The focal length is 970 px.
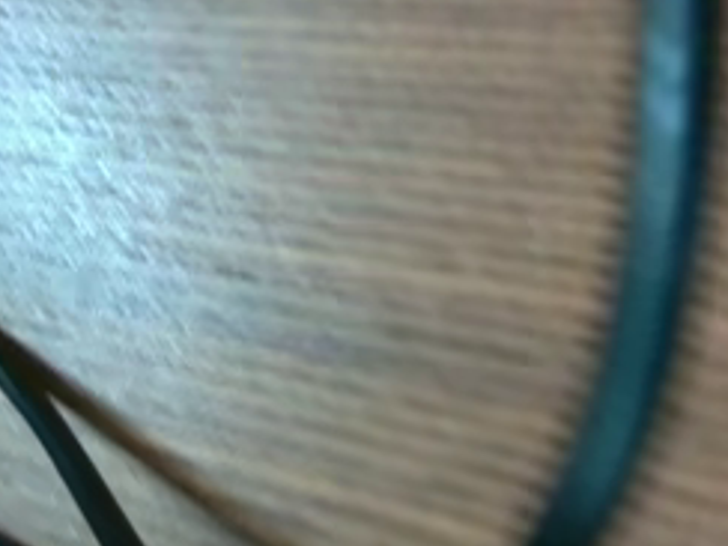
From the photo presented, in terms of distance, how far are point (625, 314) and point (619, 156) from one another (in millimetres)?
15

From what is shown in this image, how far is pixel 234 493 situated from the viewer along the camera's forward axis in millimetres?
103

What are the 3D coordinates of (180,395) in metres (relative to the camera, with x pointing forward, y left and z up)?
(0.106, 0.020, -0.014)

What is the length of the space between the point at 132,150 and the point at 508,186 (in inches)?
1.64

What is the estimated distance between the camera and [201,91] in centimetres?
10.9

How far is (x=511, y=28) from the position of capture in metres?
0.10

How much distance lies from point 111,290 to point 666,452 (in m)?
0.06

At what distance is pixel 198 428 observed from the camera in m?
0.10

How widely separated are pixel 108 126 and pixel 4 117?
1.5 centimetres

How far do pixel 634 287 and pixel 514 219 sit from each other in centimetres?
1.2

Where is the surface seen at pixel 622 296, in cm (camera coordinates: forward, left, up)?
(9.7, -2.3, -0.2)

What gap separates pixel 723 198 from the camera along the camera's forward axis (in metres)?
0.10

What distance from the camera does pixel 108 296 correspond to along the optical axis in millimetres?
109

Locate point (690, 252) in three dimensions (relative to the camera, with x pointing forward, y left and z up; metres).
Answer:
(0.096, -0.028, 0.002)

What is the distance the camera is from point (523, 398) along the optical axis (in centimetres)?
9.8

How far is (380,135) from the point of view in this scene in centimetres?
10.4

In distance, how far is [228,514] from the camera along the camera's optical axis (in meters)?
0.10
